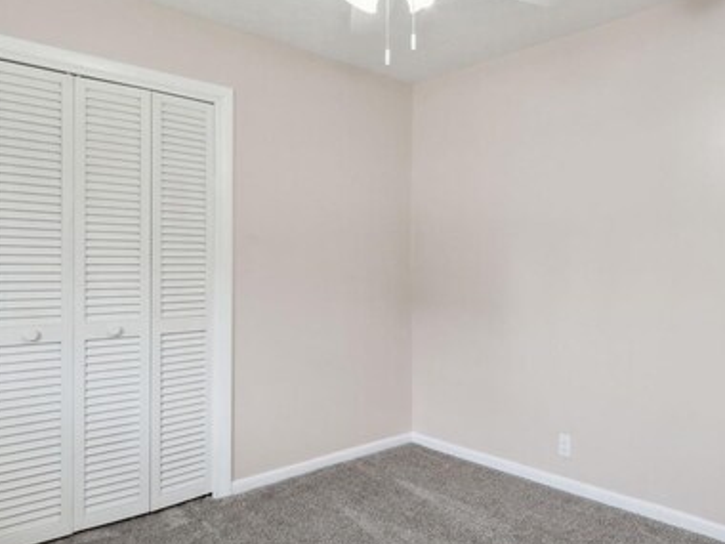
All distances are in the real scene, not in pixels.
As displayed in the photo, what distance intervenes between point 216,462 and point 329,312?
100 centimetres

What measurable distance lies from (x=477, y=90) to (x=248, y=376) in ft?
6.98

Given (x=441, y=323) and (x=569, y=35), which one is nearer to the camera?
(x=569, y=35)

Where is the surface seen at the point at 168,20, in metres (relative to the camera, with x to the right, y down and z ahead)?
(-0.91, -1.22, 2.93)

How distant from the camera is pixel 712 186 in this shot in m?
2.29

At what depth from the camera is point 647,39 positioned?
2511 mm

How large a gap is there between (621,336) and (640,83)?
1248mm

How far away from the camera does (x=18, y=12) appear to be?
259cm

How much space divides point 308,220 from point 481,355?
1313 millimetres

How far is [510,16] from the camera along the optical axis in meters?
2.68

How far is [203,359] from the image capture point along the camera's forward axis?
307 cm

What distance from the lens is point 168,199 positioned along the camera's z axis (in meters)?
2.95

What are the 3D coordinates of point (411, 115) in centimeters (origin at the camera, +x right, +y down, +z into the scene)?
(35, -107, 386)

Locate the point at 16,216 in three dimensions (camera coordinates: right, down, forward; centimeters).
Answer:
(-139, -23, 261)

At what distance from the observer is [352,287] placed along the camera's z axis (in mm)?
3569

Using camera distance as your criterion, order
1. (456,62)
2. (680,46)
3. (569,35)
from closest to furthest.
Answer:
(680,46)
(569,35)
(456,62)

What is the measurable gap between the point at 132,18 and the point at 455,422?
9.14 feet

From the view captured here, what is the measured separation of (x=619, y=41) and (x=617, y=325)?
1.42 meters

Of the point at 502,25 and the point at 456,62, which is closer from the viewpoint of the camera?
the point at 502,25

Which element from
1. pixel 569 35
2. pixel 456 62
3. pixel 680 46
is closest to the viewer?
pixel 680 46

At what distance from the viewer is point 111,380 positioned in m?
2.83

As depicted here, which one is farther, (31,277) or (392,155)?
(392,155)

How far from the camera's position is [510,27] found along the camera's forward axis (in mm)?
2812
